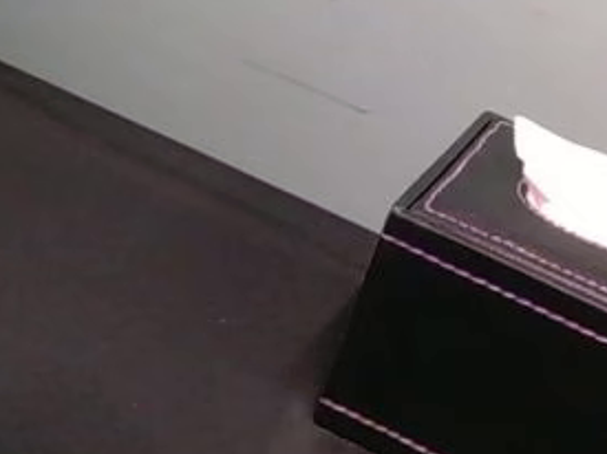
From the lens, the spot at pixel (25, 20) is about 83 cm away.
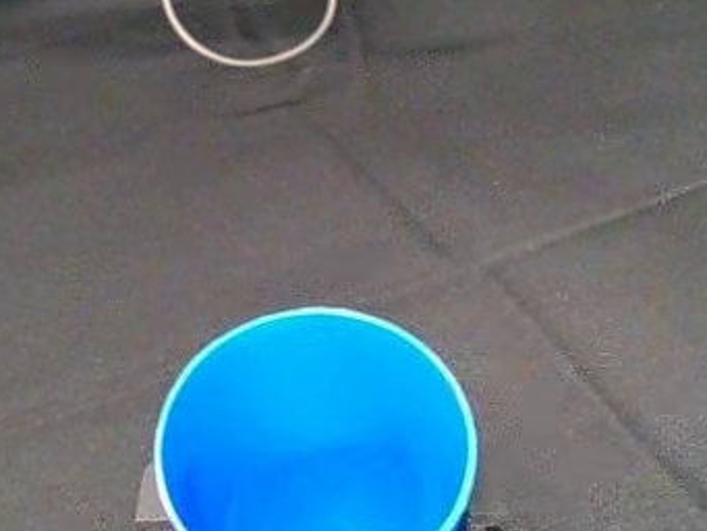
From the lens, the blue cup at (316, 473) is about 19 cm away.
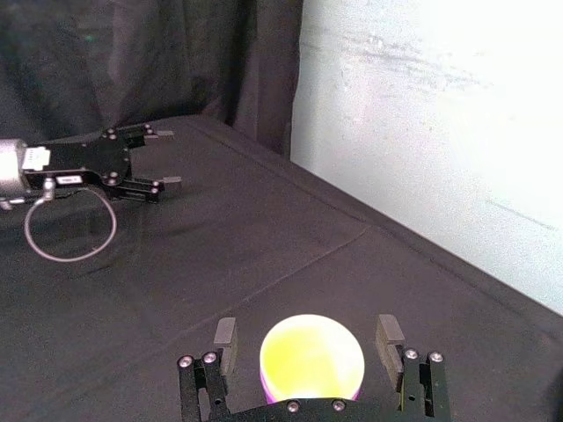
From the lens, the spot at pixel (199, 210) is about 51 cm away.
